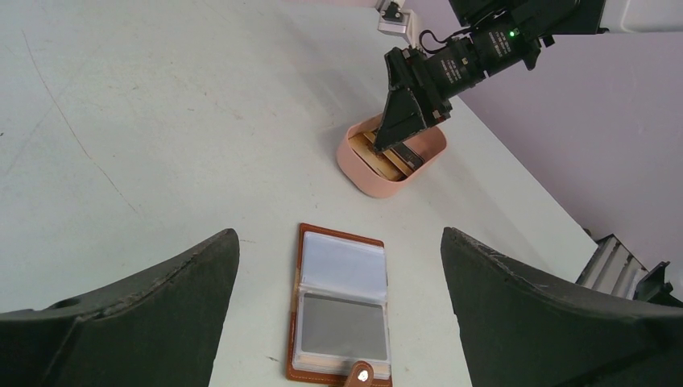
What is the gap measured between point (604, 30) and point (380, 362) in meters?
0.37

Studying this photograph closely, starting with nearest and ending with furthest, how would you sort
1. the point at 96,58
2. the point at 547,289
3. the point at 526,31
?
the point at 547,289 < the point at 526,31 < the point at 96,58

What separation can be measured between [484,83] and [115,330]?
2.696 ft

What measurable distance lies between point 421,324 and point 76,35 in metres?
0.52

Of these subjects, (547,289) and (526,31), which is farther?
(526,31)

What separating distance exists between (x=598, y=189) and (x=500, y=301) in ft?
2.40

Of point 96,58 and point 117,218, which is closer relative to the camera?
point 117,218

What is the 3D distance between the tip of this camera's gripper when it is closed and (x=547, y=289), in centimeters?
8.4

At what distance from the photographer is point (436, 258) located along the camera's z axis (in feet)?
1.45

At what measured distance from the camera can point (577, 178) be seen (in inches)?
27.03

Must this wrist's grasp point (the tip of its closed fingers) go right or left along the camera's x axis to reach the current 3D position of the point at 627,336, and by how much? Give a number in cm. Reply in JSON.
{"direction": "right", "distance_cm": 4.5}

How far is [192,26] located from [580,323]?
584mm

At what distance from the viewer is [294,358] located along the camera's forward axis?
0.29m

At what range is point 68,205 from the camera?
29.5cm

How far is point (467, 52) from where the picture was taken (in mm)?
377

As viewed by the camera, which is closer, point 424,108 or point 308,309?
point 308,309

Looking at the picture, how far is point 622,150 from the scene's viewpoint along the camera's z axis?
62.2cm

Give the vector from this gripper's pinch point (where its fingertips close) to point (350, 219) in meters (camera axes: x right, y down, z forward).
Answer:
(0.011, 0.012, 0.270)

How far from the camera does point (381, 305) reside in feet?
1.17

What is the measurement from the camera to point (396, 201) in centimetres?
47.2

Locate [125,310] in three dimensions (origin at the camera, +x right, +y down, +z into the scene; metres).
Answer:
(-0.046, 0.024, 0.072)

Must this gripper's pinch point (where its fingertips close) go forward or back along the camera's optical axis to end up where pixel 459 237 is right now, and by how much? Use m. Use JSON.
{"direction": "back", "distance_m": 0.020}

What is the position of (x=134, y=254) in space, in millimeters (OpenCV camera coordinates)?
(-180, 51, 296)

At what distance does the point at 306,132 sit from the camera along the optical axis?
1.563 feet

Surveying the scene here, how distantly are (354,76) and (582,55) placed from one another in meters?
0.41

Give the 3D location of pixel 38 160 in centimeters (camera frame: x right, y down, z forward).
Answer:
(-27.3, -3.0, 30.6)

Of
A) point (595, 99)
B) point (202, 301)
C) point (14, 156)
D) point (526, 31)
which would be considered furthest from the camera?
point (595, 99)
